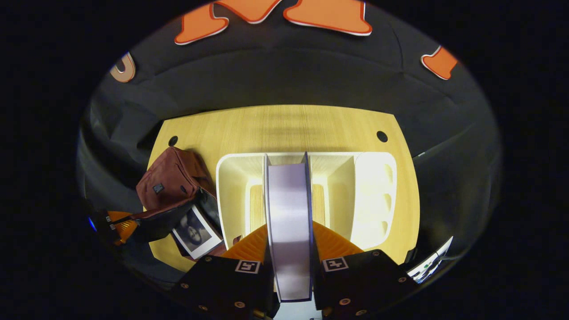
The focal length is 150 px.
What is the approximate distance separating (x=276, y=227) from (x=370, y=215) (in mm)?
202

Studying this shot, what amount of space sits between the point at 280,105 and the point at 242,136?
0.187m

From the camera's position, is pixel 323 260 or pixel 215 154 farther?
pixel 215 154

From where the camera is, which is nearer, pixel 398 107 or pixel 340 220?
pixel 340 220

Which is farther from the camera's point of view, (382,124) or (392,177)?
(382,124)

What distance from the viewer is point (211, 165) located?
1.322ft

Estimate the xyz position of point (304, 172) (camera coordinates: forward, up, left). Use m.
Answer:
(0.123, -0.013, -0.018)

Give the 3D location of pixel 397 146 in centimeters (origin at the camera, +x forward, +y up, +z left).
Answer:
(42.1, 6.5, -43.9)

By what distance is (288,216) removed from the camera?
4.39 inches

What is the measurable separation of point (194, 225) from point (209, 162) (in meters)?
0.223

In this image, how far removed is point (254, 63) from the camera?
0.241 m

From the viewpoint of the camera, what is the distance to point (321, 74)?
28.0 cm

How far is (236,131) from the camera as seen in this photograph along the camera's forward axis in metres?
0.443

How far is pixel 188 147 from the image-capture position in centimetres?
42.4

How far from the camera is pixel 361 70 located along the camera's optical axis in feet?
0.763

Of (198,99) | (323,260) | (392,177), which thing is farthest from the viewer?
(198,99)

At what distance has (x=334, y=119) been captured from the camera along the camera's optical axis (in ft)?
1.494

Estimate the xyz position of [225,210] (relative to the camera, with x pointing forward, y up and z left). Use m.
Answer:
(0.236, -0.107, 0.111)

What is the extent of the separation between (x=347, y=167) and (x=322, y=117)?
27.6 centimetres

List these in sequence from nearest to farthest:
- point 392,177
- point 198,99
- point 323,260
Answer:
point 323,260 → point 392,177 → point 198,99

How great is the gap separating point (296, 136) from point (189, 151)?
368 mm

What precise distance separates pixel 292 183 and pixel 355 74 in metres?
0.335

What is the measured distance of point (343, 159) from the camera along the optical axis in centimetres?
24.0
